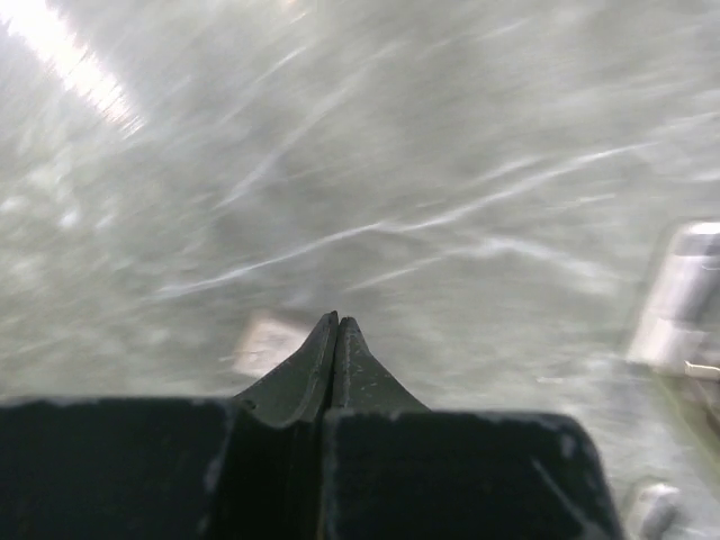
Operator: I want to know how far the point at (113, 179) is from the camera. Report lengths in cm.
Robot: I'd say 17.2 cm.
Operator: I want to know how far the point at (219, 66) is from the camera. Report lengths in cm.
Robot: I'd say 16.4 cm.
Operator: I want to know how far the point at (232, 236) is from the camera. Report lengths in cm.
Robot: I'd say 19.5 cm.
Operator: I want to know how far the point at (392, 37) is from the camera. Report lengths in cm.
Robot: I'd say 17.4 cm.
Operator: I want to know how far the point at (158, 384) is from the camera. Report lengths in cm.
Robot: I'd say 22.1 cm.
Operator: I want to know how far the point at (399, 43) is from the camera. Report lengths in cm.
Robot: I'd say 17.5 cm.
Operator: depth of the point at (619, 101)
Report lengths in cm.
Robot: Somewhere near 21.3 cm.
